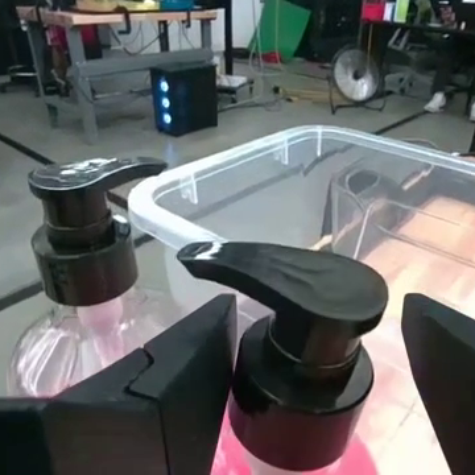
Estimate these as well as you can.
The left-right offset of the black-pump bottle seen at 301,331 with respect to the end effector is 0.6cm left.
